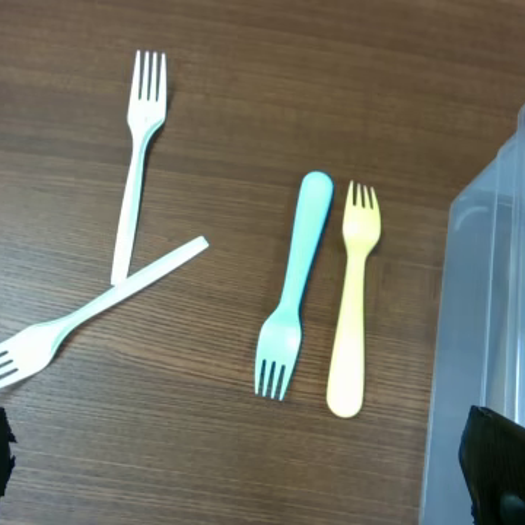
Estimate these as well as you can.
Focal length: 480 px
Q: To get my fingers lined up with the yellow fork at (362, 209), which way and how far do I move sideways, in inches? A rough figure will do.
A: The left/right displacement of the yellow fork at (362, 209) relative to the tool tip is 3 in to the right.
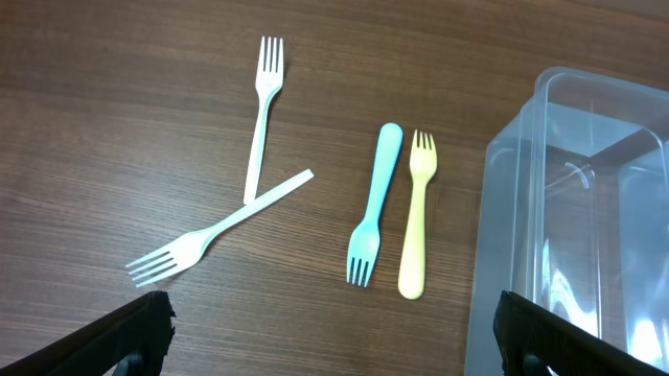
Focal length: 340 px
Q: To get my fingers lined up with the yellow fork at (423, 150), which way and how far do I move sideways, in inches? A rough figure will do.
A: The left/right displacement of the yellow fork at (423, 150) relative to the tool tip is 3 in to the right.
